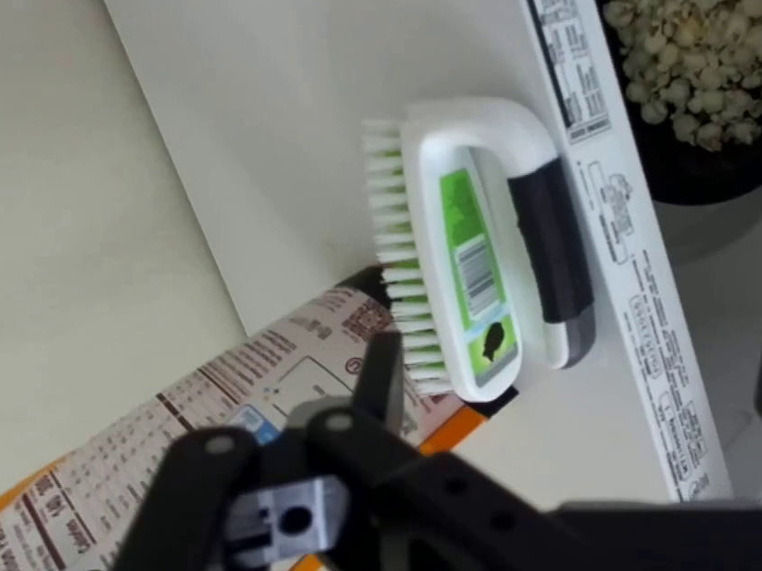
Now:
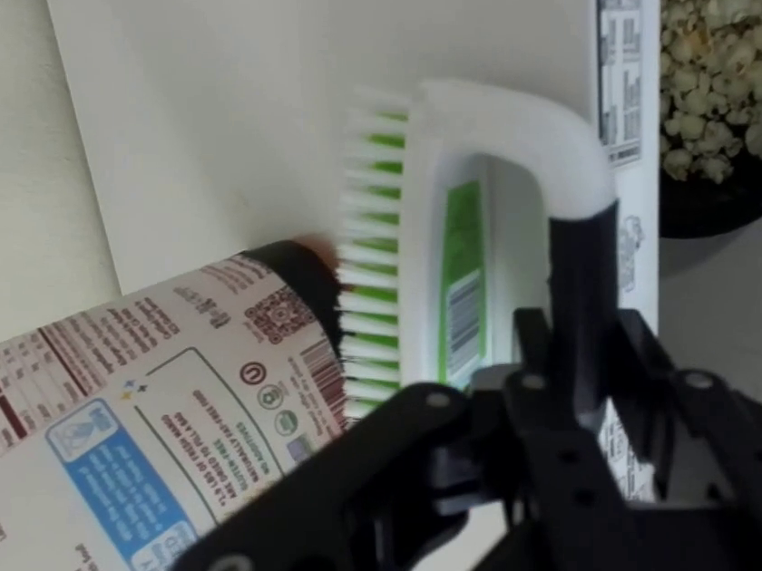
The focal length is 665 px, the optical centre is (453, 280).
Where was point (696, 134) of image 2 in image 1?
[718, 106]
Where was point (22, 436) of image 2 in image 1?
hidden
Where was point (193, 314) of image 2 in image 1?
[305, 333]
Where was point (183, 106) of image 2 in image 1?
[273, 183]
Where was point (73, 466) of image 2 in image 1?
hidden
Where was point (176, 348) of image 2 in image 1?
[296, 359]
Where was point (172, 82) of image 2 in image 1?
[261, 167]
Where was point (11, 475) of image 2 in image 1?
hidden
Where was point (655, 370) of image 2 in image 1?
on the gripper
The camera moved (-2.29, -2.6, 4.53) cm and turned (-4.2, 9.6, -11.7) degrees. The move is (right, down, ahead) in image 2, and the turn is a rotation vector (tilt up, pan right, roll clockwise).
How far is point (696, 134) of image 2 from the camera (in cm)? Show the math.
Same point in image 1: (718, 106)
Lens distortion: small
With the camera's turn undone = (718, 106) rotated by (4.2, -9.6, 11.7) degrees = (633, 109)
Shift in x = 633 − 696 = -63 px
Pixels from centre = 633 − 453 = 180 px
Depth = (focal length × move right − pixels from centre × move ahead) ÷ shift = (665 × (-2.29) − 180 × 4.53) ÷ (-63) = (-1522.85 − 815.4) ÷ (-63) = -2338.25 ÷ (-63) = 37.1 cm
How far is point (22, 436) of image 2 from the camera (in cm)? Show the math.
Same point in image 1: hidden, so can't triangulate
Depth by eye ≈ 18.6 cm
